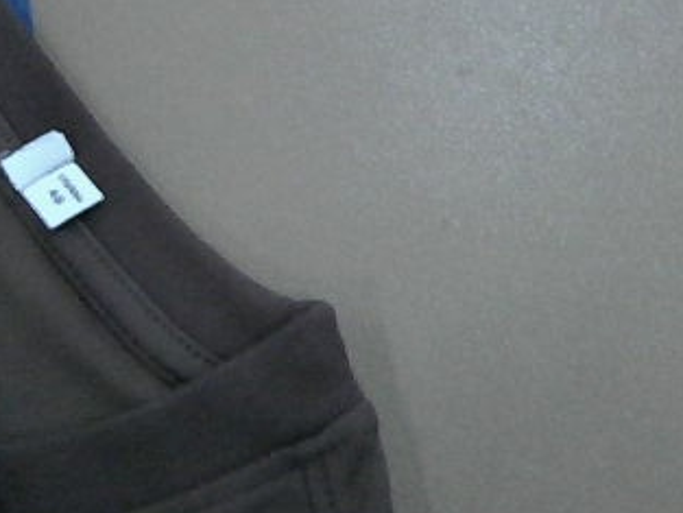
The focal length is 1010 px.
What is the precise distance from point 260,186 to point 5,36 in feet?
0.213

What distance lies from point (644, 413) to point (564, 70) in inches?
2.66

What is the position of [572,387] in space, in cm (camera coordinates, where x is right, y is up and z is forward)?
(4.1, -2.3, 18.5)

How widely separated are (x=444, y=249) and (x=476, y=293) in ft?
0.033

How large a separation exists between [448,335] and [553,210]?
3.2 centimetres

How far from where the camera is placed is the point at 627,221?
0.194 m

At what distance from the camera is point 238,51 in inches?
8.10

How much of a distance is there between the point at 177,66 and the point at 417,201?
5.7 centimetres

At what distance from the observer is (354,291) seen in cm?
19.1

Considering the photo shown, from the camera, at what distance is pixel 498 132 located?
0.200m

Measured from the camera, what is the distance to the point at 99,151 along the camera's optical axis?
19.9 centimetres

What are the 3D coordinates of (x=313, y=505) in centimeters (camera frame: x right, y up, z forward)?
(-0.5, -4.3, 18.0)

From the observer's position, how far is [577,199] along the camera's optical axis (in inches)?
7.68

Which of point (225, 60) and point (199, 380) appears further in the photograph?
point (225, 60)

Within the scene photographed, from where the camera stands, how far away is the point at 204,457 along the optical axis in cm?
18.2

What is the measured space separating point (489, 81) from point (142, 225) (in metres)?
0.075

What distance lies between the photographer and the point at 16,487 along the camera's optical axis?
0.594 feet

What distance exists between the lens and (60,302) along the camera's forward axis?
7.52 inches

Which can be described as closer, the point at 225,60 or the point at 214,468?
the point at 214,468

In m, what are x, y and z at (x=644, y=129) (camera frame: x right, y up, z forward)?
(0.059, 0.025, 0.199)

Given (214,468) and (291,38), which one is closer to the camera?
(214,468)
